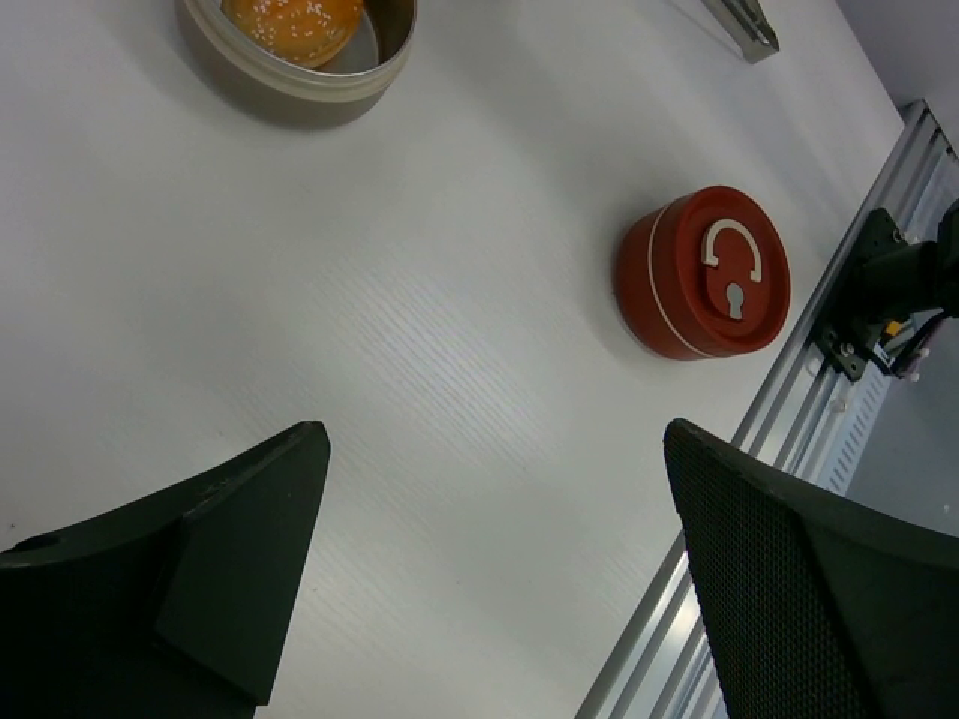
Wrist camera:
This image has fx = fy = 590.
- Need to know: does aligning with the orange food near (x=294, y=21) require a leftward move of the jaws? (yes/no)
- Yes
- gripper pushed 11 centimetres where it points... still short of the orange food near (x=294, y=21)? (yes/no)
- Yes
